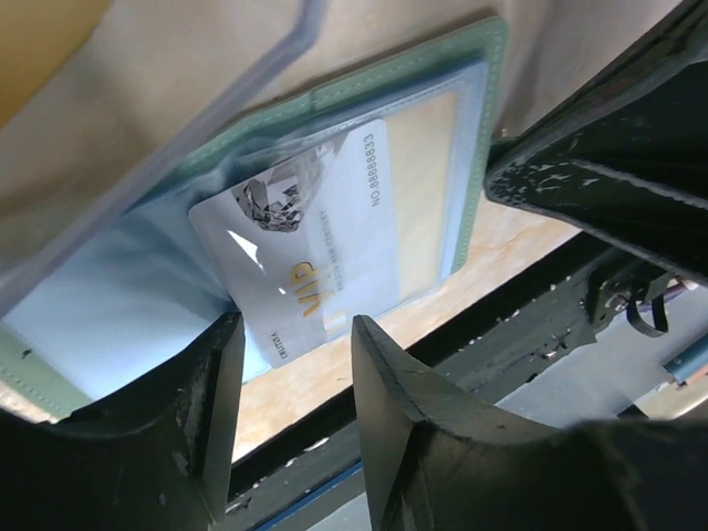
**Question:** How much do the fingers need to go left or right to get in line with the open sage-green card holder located at (474, 133)? Answer in cm.
**Answer:** right by 5.5

**Question:** How far ahead of your fingertips is the white-grey credit card located at (305, 237), counting only the way the gripper faces? Answer in cm. Leave out the unit.
**Answer:** 1.6

**Question:** The open sage-green card holder located at (474, 133): still ahead of the fingertips after they advance 2.1 centimeters in the direction they face? Return a boolean.
**Answer:** true

**Question:** Hey, is the hand aimed at the white-grey credit card located at (305, 237) to within about 1 centimeter? Return a boolean.
**Answer:** false

